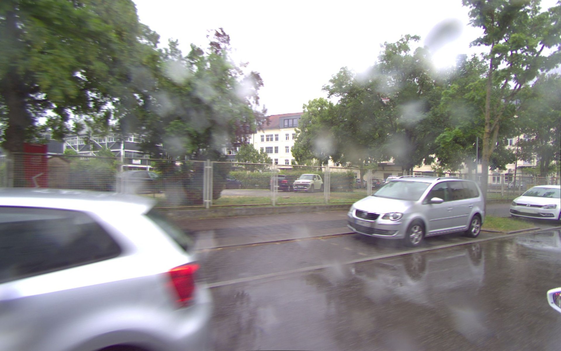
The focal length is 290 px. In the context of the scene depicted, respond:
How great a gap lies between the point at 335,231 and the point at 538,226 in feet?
30.9

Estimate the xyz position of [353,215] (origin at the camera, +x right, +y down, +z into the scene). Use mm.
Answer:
(1804, 925, 7279)

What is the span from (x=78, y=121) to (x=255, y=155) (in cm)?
5352

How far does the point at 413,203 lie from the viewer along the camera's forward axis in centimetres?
685

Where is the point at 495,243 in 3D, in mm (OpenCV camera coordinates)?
(9000, 2681, 12166)

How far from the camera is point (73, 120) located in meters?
14.3

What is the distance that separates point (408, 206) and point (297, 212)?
5.01 metres

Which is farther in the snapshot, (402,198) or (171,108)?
(171,108)

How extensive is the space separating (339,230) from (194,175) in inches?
250

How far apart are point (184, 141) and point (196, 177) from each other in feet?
8.74

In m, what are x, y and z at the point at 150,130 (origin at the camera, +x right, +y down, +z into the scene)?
(-4.80, -1.66, 10.49)

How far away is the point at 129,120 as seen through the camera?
10.6m

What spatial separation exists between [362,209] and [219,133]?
5.65 m

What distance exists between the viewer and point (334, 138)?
66.3ft

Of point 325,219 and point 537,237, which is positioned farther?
point 537,237

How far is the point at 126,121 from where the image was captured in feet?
34.1

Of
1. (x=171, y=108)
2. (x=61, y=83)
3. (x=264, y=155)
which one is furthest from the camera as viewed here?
(x=264, y=155)

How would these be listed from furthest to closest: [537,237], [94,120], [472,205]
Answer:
[94,120]
[537,237]
[472,205]

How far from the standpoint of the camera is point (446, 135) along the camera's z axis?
11513 mm

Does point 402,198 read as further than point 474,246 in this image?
No

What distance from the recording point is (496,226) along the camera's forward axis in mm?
9137

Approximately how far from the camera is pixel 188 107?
9.63 meters

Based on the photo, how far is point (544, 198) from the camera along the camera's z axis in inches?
449
